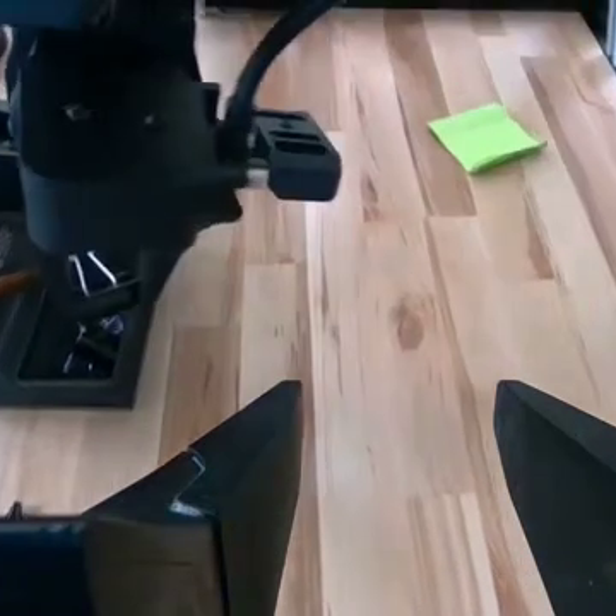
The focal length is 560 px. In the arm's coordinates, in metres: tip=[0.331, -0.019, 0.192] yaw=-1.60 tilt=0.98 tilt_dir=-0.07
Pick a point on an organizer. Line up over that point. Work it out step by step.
Organizer: pixel (48, 368)
Spot straight below the gripper: (360, 595)
Error right in the image ≈ -0.185 m
Error up in the image ≈ 0.117 m
Image right, in the arm's axes = (cos(yaw), sin(yaw)) = (cos(-1.60), sin(-1.60)) = (-0.029, -1.000)
Image up, in the arm's axes = (-sin(yaw), cos(yaw)) = (1.000, -0.029)
Move = error right × image right + error up × image up = -0.185 × (-0.029, -1.000) + 0.117 × (1.000, -0.029) = (0.122, 0.182) m
Target = tip + move = (0.331, -0.019) + (0.122, 0.182) = (0.453, 0.163) m
Distance to move = √(0.122² + 0.182²) = 0.219 m
Lined up already (within 0.02 m)? 0.219 ≥ 0.02, so no
